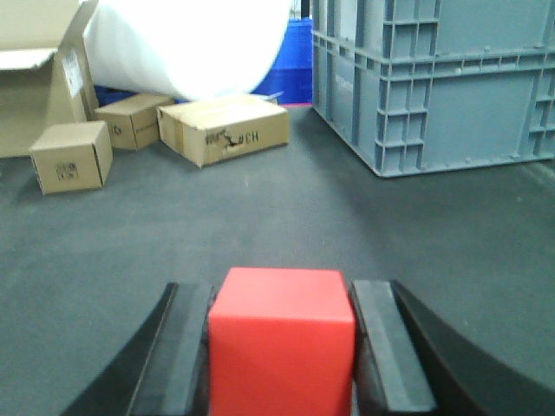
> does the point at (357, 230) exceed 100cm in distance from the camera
Nope
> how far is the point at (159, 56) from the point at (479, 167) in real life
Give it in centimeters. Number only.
78.0
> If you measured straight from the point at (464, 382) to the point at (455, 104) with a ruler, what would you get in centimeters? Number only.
81.7
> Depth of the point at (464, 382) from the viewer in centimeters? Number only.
6.7
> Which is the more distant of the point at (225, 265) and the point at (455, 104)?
point at (455, 104)
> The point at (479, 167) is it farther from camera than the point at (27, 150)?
Nope
